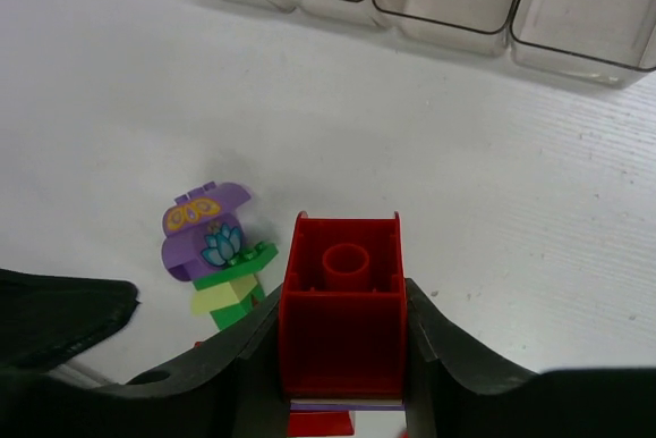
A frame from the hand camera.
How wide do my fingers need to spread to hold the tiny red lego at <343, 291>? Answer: 1.2 in.
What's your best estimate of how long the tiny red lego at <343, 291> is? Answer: 2.1 in.
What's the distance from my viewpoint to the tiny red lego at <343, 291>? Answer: 4.9 in.
